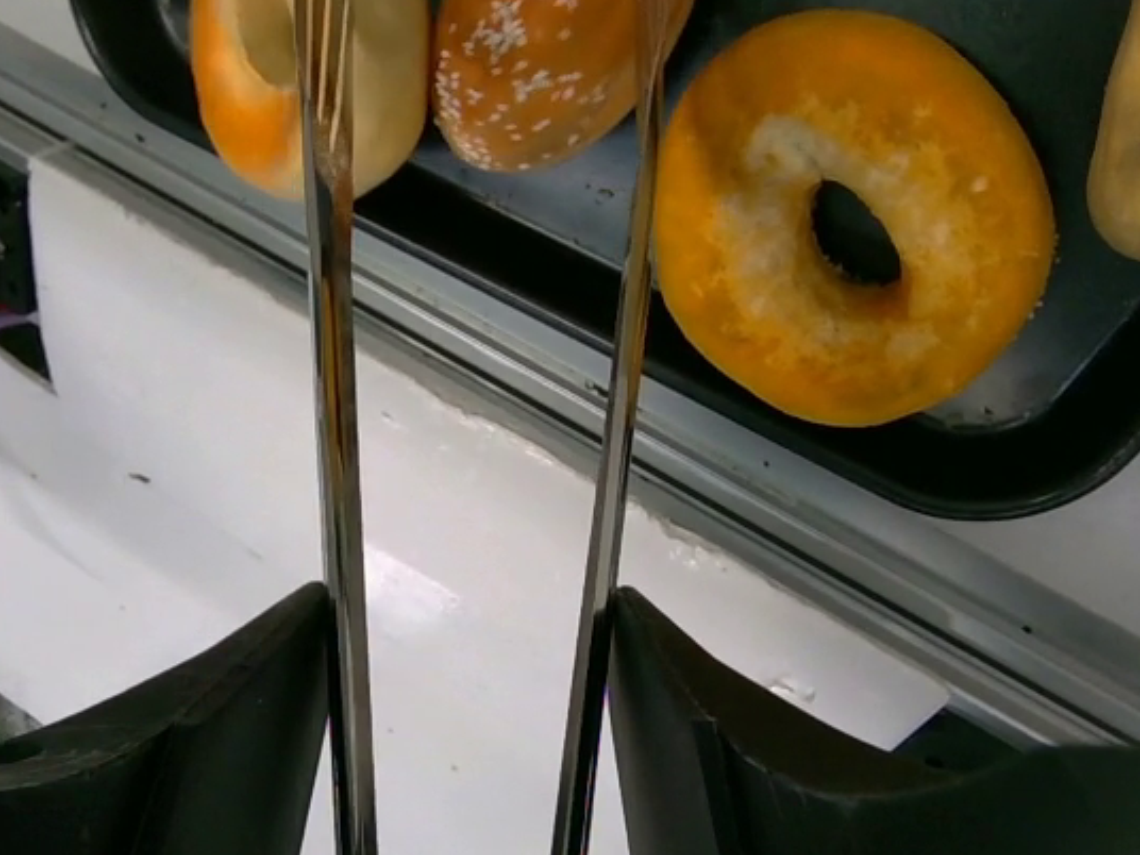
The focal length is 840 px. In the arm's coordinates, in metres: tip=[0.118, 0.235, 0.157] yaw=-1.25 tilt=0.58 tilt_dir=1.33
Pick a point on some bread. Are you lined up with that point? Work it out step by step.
Bread: pixel (537, 64)
Spot straight below the gripper: (689, 361)
Gap right in the picture ≈ -0.038 m
Gap up in the picture ≈ 0.076 m
Picture right, in the arm's axes = (cos(yaw), sin(yaw)) = (cos(-1.25), sin(-1.25)) = (0.315, -0.949)
Picture up, in the arm's axes = (-sin(yaw), cos(yaw)) = (0.949, 0.315)
Move = gap right × picture right + gap up × picture up = -0.038 × (0.315, -0.949) + 0.076 × (0.949, 0.315) = (0.060, 0.060) m
Goal = tip + move = (0.118, 0.235) + (0.060, 0.060) = (0.178, 0.295) m
Length of the move = √(0.060² + 0.060²) = 0.085 m
Lined up (within 0.02 m)? 0.085 ≥ 0.02, so no
